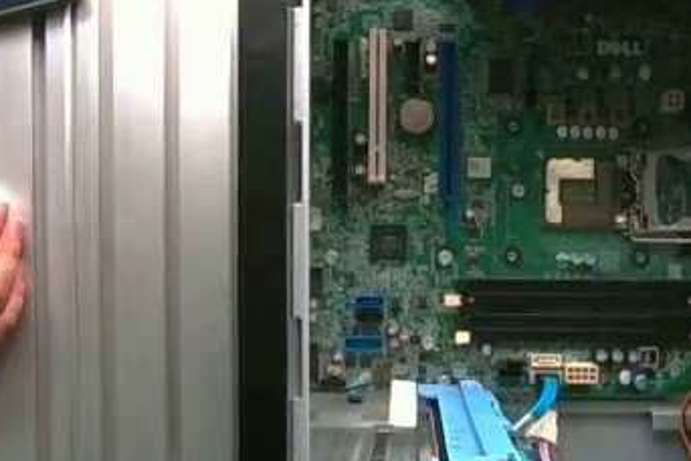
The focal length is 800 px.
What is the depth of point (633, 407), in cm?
47.7
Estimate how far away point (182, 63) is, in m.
0.475
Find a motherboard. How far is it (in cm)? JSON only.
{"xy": [532, 180], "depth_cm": 46.3}
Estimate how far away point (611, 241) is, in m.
0.465
